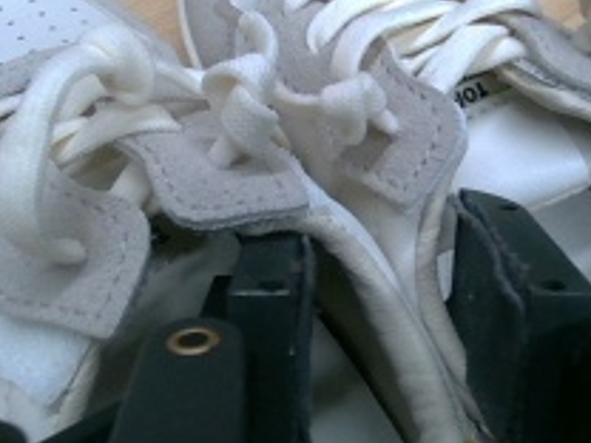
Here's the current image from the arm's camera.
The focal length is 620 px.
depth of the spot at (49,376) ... 8.8 cm
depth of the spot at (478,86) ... 11.8 cm
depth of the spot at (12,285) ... 9.0 cm
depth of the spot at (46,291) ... 8.8 cm
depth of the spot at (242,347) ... 7.1 cm
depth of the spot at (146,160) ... 9.3 cm
